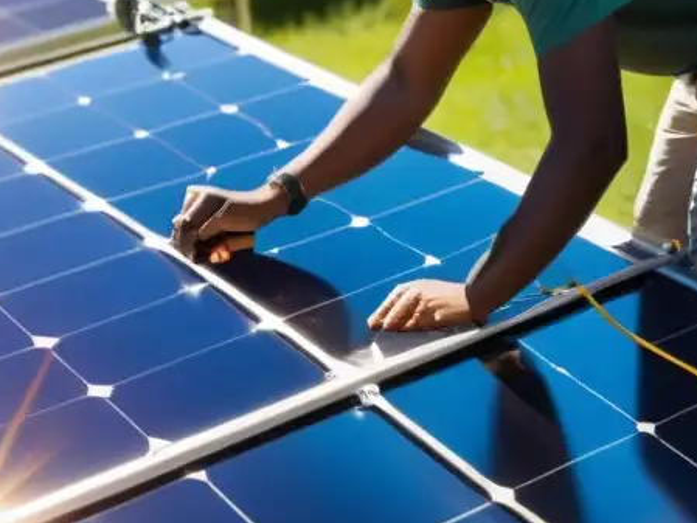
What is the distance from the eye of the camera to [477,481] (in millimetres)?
3926

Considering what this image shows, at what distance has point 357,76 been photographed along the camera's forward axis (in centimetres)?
1108

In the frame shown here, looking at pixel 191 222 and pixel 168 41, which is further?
pixel 168 41

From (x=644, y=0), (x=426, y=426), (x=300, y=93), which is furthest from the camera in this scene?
(x=300, y=93)

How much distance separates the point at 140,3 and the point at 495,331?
3.12 metres

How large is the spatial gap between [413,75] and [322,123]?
2.17ft

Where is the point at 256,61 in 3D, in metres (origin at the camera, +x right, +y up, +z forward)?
(-0.38, 0.83, 6.54)

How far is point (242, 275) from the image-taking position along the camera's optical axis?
16.3 feet

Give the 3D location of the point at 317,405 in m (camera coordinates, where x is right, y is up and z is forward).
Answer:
(-0.08, -0.39, 4.25)

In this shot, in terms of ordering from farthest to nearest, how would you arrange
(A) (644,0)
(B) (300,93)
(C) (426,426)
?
(B) (300,93) > (A) (644,0) > (C) (426,426)

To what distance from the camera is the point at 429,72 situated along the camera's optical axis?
17.6 ft

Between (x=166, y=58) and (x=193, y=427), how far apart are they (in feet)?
9.22

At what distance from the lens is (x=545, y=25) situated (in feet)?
14.0

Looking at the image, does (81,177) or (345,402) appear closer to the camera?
(345,402)

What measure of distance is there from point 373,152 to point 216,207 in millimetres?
640

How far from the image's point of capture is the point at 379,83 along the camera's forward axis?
5.40 meters

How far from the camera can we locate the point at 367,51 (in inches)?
456

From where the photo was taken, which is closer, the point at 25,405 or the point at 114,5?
the point at 25,405

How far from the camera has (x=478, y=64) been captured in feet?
37.7

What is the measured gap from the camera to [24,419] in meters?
4.27

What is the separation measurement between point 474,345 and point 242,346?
2.20ft

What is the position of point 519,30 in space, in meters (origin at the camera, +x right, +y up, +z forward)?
(1.33, 1.80, 12.27)

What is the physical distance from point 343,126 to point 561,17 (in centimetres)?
129
